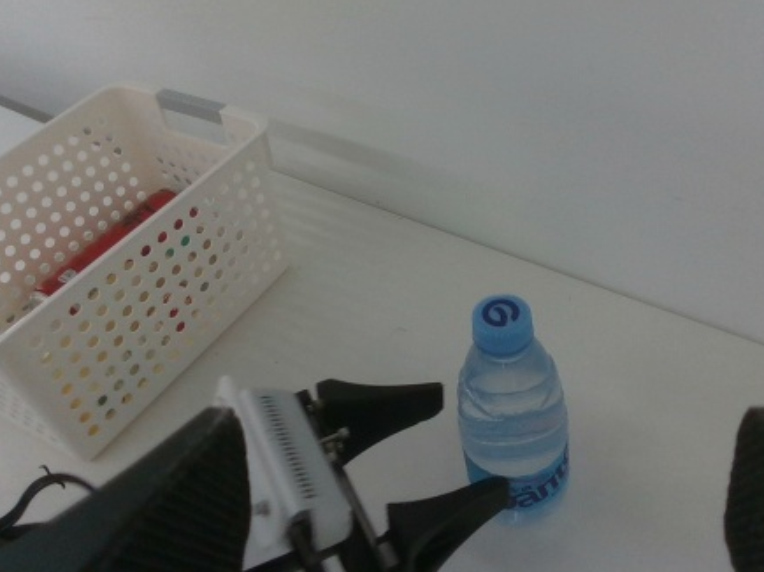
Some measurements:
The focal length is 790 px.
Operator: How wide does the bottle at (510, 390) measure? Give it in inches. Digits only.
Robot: 2.3
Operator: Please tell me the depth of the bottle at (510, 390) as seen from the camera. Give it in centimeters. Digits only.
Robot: 41.5
